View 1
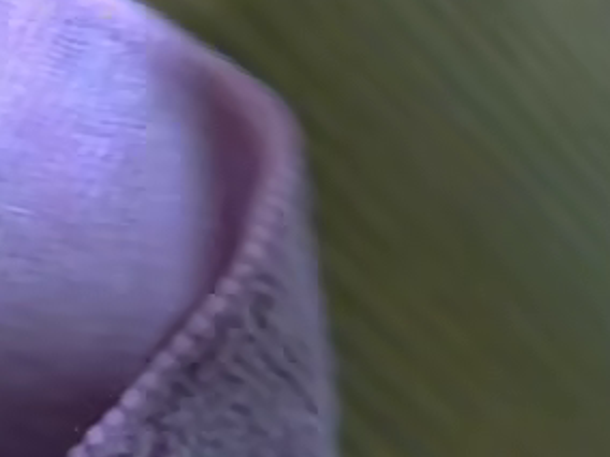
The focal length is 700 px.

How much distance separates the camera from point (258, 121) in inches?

4.5

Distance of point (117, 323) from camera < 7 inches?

yes

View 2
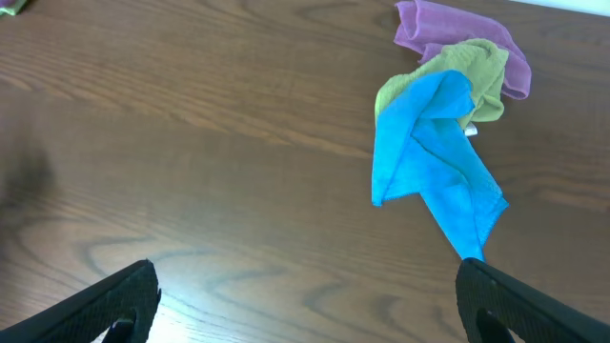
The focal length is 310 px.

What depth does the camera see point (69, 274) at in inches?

17.1

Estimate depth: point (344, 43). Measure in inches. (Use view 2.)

20.6

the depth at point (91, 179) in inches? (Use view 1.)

4.0

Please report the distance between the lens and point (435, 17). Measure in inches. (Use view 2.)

19.2

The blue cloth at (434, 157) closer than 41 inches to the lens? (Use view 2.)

yes

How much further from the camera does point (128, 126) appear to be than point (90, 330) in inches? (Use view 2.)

16.7

